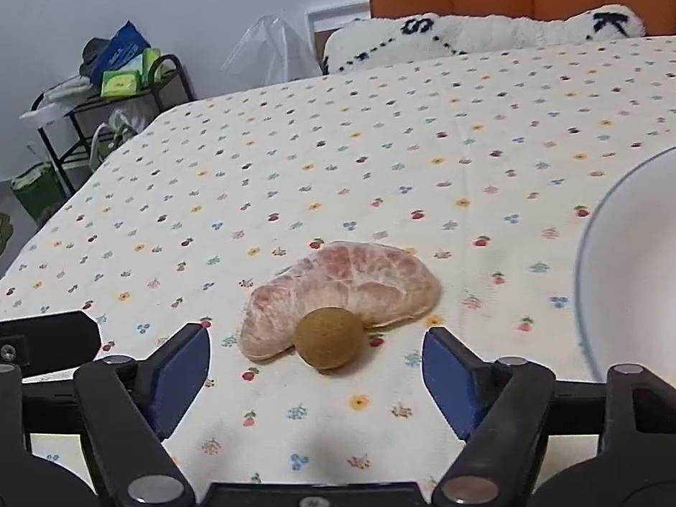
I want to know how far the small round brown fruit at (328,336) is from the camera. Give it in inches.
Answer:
8.1in
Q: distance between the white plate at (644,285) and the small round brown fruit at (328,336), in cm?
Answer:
12.7cm
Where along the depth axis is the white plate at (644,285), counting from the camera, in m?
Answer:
0.179m
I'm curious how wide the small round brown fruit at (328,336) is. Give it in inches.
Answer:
1.1in
